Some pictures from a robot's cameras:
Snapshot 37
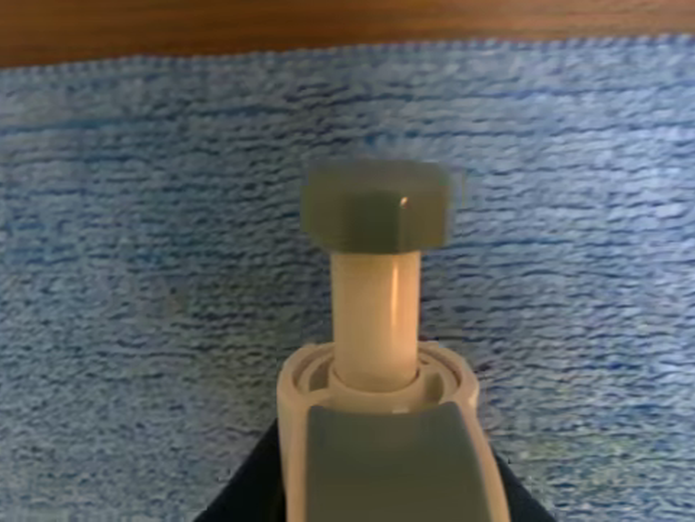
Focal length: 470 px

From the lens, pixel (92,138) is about 103 mm away.
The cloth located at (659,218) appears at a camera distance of 95 mm.
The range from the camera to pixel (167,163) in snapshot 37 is 103 mm.
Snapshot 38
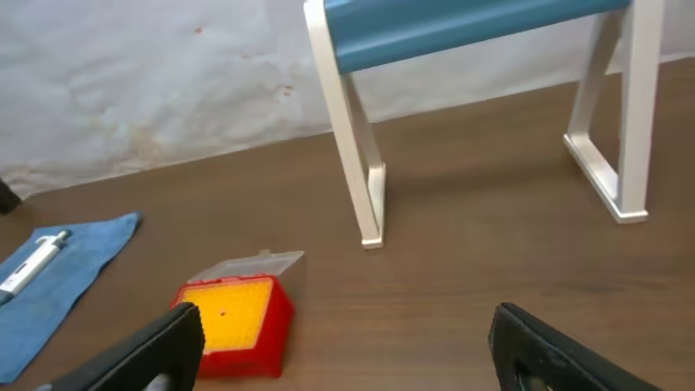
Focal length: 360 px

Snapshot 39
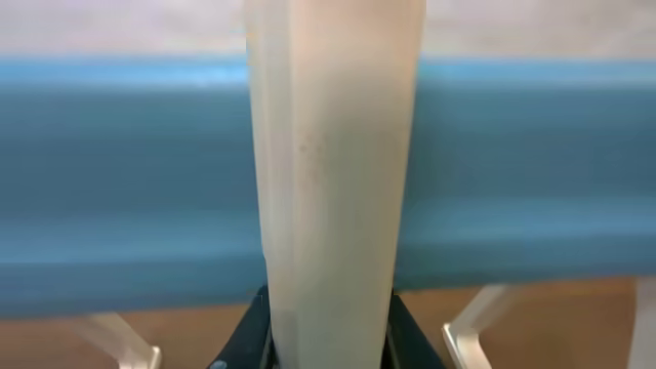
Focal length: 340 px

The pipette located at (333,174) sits 59 mm from the camera.
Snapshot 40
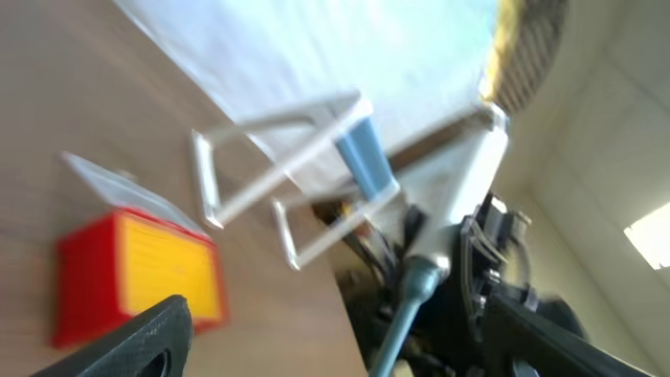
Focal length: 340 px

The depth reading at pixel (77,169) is 302 mm.
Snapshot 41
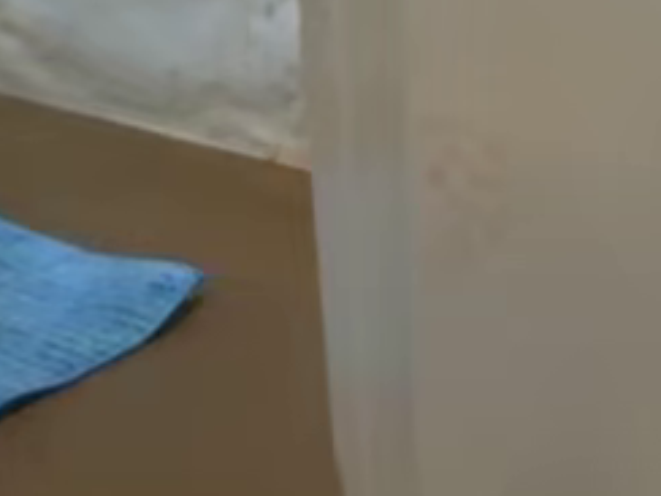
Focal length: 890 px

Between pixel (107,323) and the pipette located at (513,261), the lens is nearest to the pipette located at (513,261).
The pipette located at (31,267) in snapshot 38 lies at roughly 614 mm from the camera.
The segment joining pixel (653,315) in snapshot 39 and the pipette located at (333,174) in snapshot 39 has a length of 459 mm.
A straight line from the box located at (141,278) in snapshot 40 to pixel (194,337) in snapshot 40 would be 140 mm long.
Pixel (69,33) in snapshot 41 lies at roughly 796 mm from the camera.
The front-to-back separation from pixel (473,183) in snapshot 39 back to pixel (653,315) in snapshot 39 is 235 mm.
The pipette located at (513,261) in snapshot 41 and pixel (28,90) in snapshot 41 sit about 863 mm from each other.
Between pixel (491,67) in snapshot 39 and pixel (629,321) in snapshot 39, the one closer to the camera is pixel (491,67) in snapshot 39.
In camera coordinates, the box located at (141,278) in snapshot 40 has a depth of 242 mm.
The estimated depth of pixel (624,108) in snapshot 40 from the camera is 2247 mm.
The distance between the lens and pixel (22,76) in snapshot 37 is 101 mm.
